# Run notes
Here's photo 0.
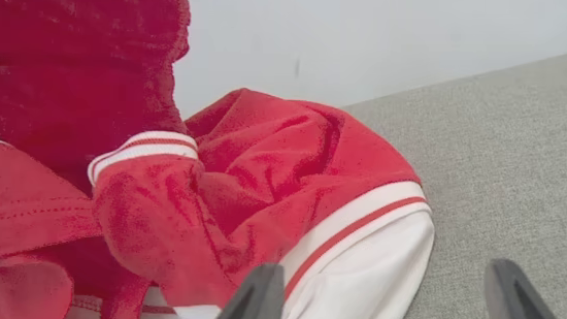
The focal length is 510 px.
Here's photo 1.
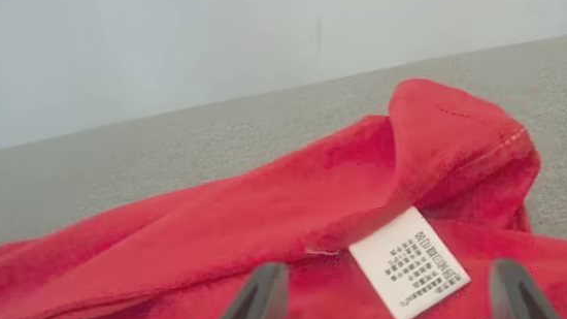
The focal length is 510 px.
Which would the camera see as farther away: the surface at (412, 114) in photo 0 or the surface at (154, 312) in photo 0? surface at (412, 114) in photo 0
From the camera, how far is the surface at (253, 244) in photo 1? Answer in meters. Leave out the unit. 0.178
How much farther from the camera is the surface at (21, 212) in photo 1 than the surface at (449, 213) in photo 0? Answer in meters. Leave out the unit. 0.128
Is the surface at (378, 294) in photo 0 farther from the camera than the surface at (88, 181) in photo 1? No
